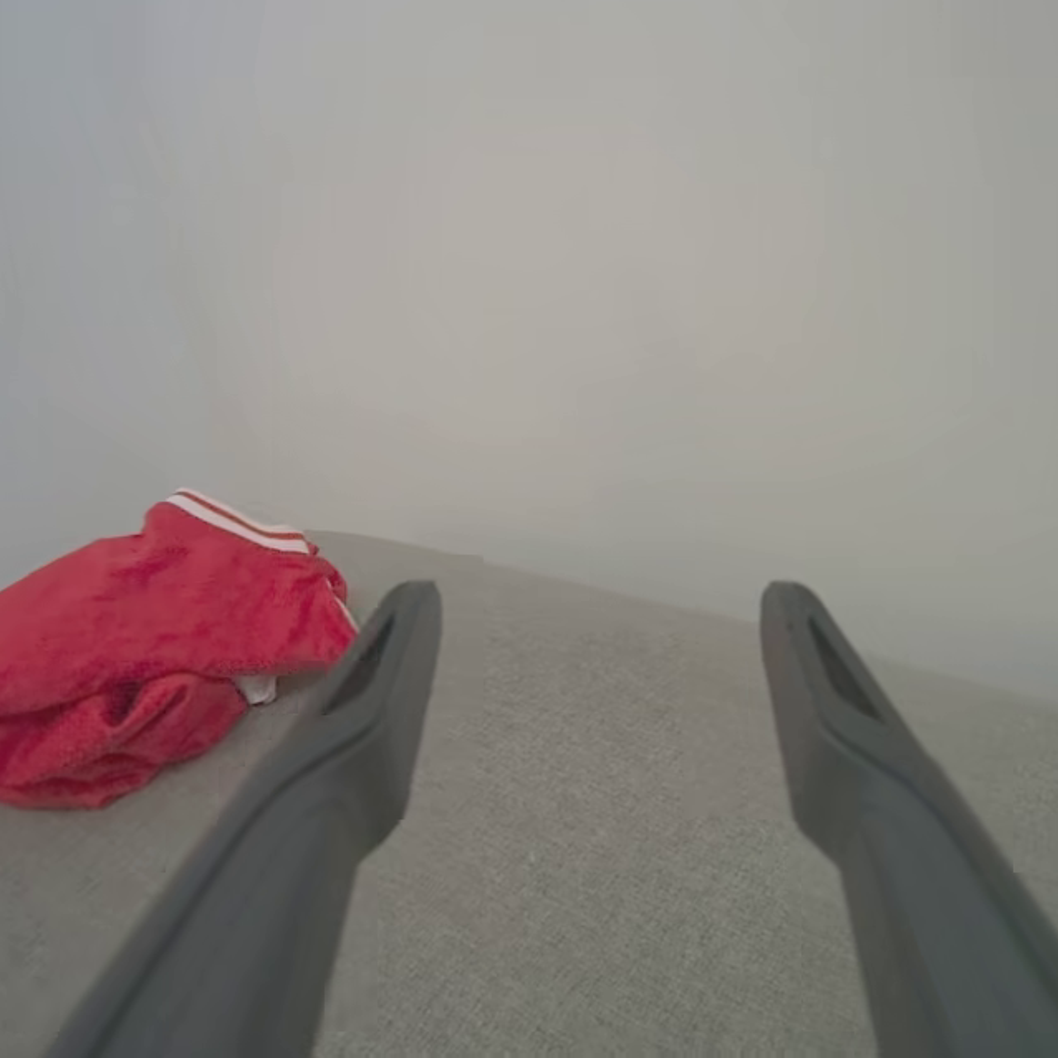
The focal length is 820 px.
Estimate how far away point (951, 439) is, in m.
0.460
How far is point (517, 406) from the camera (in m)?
0.599
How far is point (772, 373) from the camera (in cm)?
49.9
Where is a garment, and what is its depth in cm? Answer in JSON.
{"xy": [70, 691], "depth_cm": 32.4}
